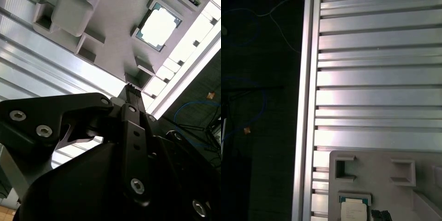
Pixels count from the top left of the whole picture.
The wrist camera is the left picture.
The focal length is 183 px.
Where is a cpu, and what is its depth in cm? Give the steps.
Position in the image: (159, 27)
Endpoints: (146, 19), (169, 36)
Apparent size = √((169 − 146)² + (36 − 19)²) = 29 px
True size ≈ 4.4 cm
Distance from the camera = focal length × true size ÷ apparent size = 183 × 4.4 ÷ 29 = 27.8 cm
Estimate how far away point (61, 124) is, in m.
0.09
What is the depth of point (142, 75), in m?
0.32
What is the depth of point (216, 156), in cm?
157.4
